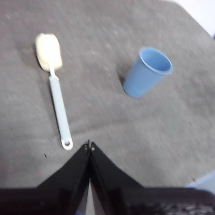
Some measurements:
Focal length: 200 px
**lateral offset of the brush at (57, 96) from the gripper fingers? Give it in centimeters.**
6.6 centimeters left

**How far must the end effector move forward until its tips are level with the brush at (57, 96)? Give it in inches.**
Roughly 11.1 inches

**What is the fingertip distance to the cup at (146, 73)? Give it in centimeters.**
Roughly 34.3 centimeters

